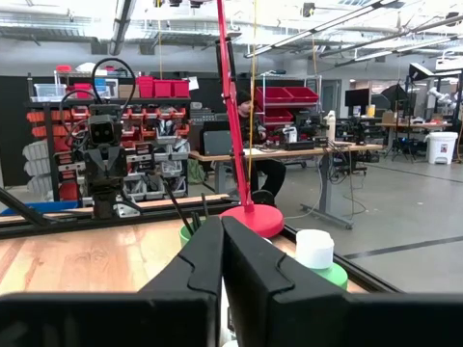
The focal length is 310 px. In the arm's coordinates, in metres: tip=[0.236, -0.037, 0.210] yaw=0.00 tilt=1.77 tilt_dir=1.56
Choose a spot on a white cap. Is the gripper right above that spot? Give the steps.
White cap: pixel (314, 241)
Going straight down, the gripper lands: below the picture
Offset right in the picture ~ 0.082 m
Offset up in the picture ~ 0.117 m
Picture right, in the arm's axes = (cos(yaw), sin(yaw)) = (cos(0.00), sin(0.00)) = (1.000, 0.000)
Picture up, in the arm's axes = (-sin(yaw), cos(yaw)) = (0.000, 1.000)
Move = offset right * picture right + offset up * picture up = 0.082 * (1.000, 0.000) + 0.117 * (0.000, 1.000) = (0.082, 0.117) m
Goal = tip + move = (0.236, -0.037) + (0.082, 0.117) = (0.318, 0.080) m
Distance to move = sqrt(0.082**2 + 0.117**2) = 0.143 m
Lined up (within 0.02 m)? 0.143 >= 0.02, so no
